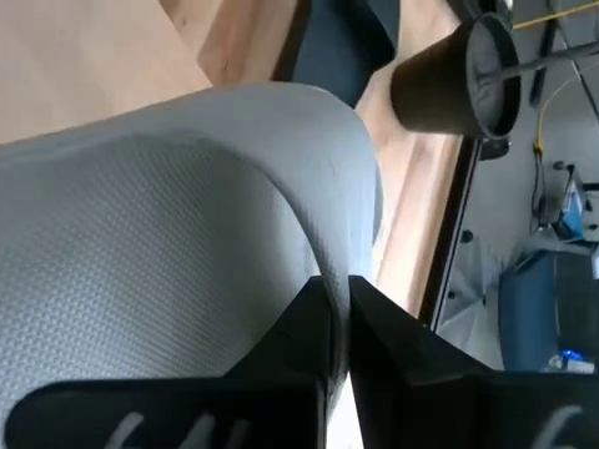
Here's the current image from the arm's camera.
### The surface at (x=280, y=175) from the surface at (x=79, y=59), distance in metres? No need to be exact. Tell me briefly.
Straight line: 0.18 metres.

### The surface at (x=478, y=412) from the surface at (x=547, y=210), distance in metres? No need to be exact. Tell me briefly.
Straight line: 3.57 metres.

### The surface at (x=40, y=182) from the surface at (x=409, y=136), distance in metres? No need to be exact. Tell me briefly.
Straight line: 0.42 metres.

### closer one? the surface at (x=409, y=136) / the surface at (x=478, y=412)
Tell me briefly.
It looks like the surface at (x=478, y=412) is nearer.

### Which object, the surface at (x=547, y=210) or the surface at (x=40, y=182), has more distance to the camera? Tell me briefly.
The farther one is the surface at (x=547, y=210).

